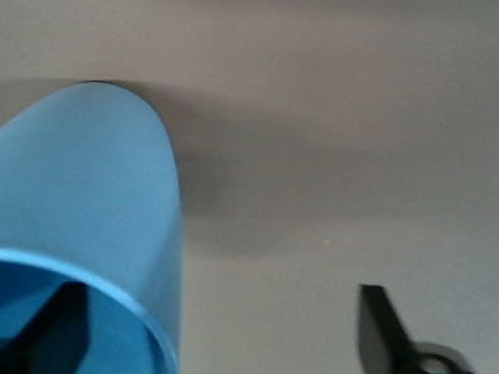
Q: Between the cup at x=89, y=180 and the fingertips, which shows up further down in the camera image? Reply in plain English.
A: In the camera image, the fingertips appear further down.
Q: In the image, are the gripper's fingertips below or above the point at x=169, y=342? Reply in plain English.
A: The gripper's fingertips appear above the point at x=169, y=342 in the image.
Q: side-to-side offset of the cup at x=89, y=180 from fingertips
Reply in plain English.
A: To line the gripper up with the cup at x=89, y=180, it needs to move 3.3 centimetres to the left.
